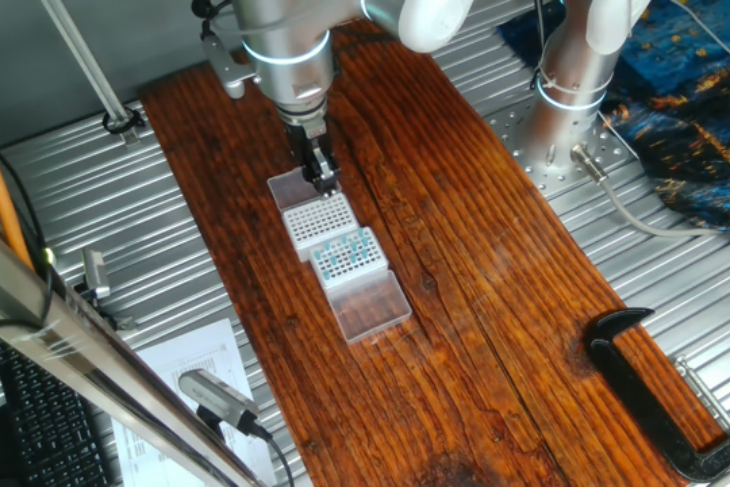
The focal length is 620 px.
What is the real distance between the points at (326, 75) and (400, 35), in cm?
13.6
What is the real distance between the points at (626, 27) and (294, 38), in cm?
55.4
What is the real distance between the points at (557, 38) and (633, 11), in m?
0.128
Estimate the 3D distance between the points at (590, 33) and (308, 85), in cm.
46.4
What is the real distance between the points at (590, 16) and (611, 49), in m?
0.097
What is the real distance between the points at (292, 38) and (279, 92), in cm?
8.9
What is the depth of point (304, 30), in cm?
68.2
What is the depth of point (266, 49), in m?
0.692
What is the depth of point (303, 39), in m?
0.691
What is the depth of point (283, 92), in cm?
75.3
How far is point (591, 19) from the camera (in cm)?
92.8
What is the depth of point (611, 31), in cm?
95.6
